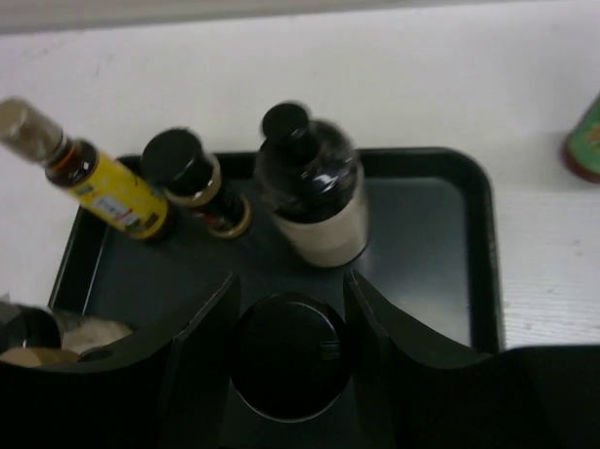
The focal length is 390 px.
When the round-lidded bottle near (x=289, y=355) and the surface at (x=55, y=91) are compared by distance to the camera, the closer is the round-lidded bottle near (x=289, y=355).
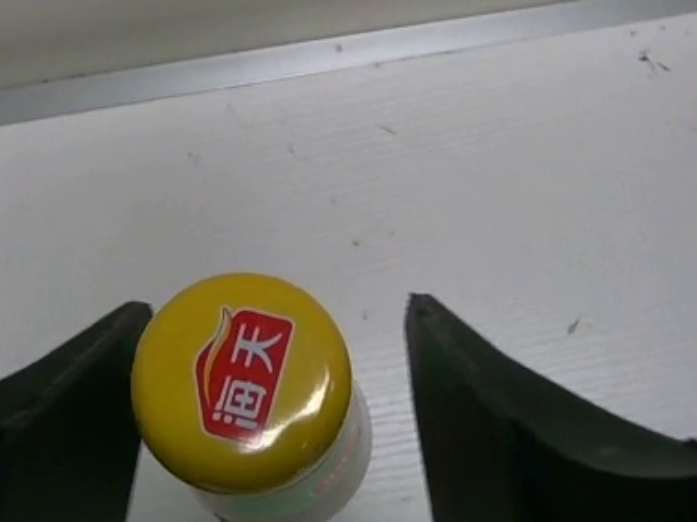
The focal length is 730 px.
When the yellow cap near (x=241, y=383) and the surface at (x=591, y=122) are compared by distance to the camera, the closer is the yellow cap near (x=241, y=383).
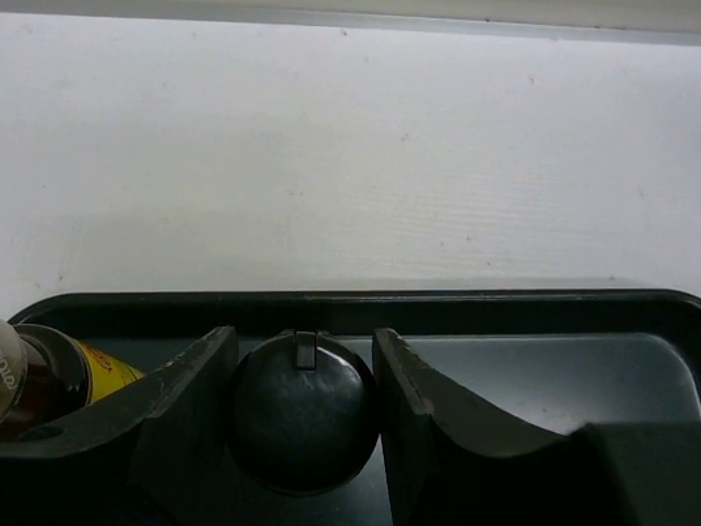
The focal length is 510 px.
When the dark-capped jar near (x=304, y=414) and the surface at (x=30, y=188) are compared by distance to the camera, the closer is the dark-capped jar near (x=304, y=414).
